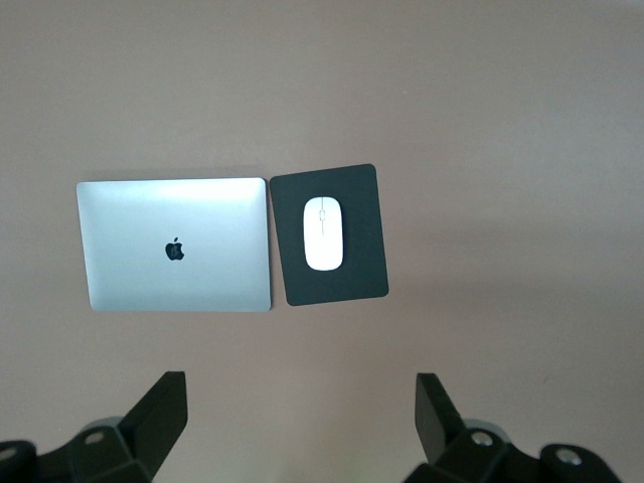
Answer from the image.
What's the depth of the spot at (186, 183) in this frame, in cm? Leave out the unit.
60
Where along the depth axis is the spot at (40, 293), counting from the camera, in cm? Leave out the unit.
65
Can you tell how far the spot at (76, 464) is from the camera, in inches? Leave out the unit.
4
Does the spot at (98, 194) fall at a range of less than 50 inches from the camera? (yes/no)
yes
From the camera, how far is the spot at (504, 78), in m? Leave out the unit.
0.56
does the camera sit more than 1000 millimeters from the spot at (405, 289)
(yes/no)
no
